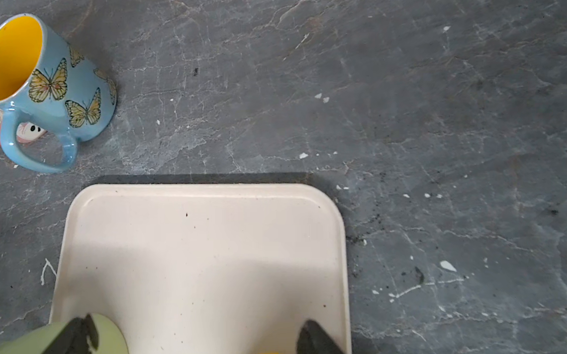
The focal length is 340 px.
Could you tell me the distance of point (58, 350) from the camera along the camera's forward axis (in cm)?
7.2

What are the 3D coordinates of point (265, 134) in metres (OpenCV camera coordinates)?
(-0.019, -0.037, 0.319)

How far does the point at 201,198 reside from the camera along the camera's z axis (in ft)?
1.021

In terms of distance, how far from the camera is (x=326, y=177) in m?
0.305

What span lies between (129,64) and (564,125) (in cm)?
38.1

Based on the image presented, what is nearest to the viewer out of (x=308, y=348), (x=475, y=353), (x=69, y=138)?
(x=308, y=348)

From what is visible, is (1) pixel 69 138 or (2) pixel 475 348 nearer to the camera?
(2) pixel 475 348

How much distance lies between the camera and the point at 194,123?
0.332 m

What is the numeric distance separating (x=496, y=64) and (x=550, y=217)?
0.109 m

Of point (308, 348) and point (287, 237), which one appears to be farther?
point (287, 237)

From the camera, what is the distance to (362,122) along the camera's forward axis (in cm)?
31.0

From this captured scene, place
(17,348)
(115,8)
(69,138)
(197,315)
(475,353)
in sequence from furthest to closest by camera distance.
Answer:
(115,8)
(69,138)
(197,315)
(475,353)
(17,348)

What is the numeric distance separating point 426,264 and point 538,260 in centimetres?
6.3

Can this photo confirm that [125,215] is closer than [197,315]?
No

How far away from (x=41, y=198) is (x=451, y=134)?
406 millimetres

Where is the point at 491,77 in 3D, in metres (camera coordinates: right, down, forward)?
(0.152, -0.074, 0.305)

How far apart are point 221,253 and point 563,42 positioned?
0.297 metres

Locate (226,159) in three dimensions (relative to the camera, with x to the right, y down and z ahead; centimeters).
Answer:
(-5.6, -1.5, 31.9)

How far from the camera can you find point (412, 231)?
0.289m

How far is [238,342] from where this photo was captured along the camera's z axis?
28.5 cm

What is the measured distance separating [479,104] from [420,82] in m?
0.042

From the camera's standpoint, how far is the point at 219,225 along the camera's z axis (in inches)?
11.98

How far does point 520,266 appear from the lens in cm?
27.9
